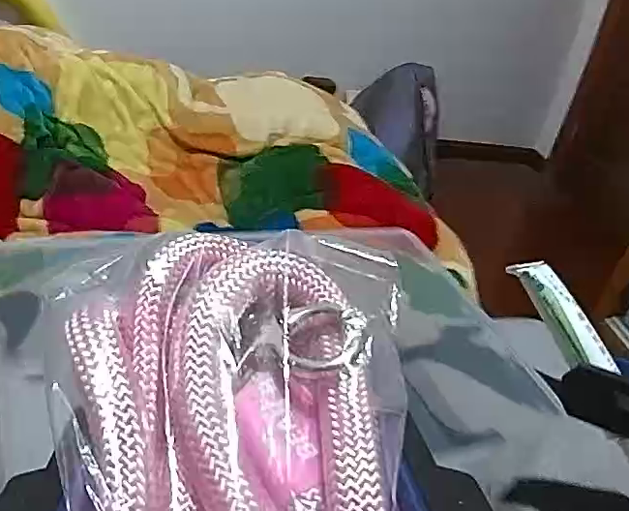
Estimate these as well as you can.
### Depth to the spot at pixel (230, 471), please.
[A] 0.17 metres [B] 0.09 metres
[B] 0.09 metres

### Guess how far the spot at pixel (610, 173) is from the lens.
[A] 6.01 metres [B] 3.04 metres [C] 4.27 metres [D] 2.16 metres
[D] 2.16 metres

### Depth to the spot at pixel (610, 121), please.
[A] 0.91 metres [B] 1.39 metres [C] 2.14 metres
[C] 2.14 metres

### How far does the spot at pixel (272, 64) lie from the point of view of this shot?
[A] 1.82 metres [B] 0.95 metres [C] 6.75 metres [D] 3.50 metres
[A] 1.82 metres

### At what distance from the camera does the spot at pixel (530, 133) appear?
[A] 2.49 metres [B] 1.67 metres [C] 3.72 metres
[A] 2.49 metres

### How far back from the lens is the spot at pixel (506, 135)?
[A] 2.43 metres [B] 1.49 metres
[A] 2.43 metres

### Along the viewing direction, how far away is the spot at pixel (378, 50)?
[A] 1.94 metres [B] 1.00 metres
[A] 1.94 metres

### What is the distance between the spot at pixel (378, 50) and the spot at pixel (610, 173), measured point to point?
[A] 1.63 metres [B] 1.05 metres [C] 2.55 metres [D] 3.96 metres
[B] 1.05 metres

